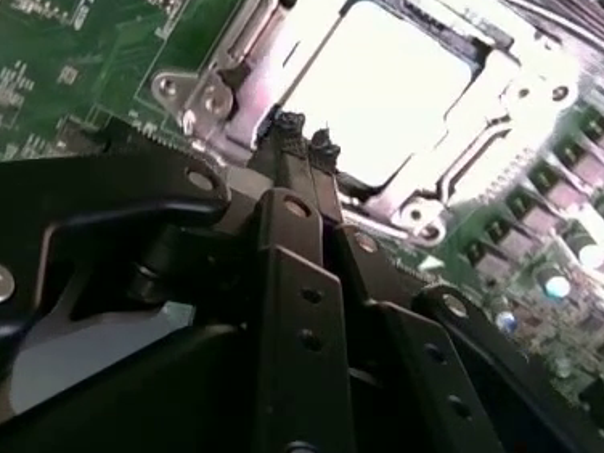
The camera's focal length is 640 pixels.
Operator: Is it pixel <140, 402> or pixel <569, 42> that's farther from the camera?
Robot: pixel <569, 42>
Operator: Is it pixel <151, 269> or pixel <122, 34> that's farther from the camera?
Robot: pixel <122, 34>
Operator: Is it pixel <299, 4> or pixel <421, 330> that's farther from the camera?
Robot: pixel <299, 4>
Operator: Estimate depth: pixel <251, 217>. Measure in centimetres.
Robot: 11.8
